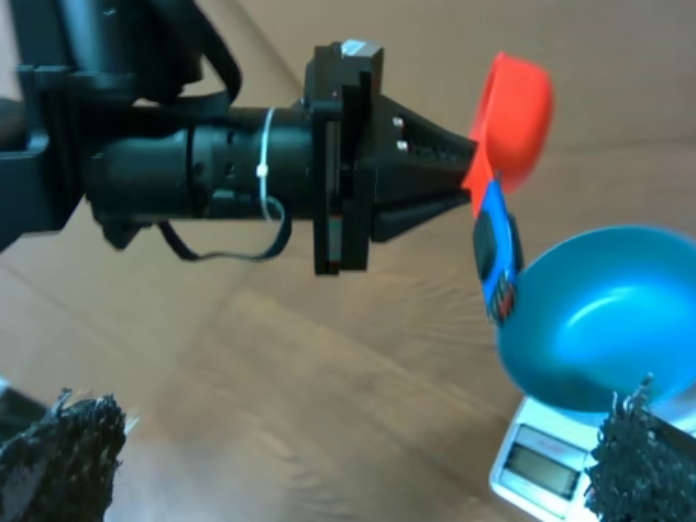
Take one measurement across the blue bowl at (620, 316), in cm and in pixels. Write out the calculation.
Real size ≈ 13.3 cm
Edges: (594, 230), (630, 392)
Size in the image = √((630 - 594)² + (392 - 230)²) = 166 px
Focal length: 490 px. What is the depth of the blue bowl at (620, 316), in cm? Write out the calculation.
Depth = focal length · real size / size in the image = 490 · 13.3 / 166 = 39.3 cm
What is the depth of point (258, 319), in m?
0.89
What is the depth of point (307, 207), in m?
0.23
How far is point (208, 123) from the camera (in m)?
0.22
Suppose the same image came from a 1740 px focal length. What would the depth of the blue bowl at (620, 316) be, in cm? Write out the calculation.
Depth = focal length · real size / size in the image = 1740 · 13.3 / 166 = 139.4 cm
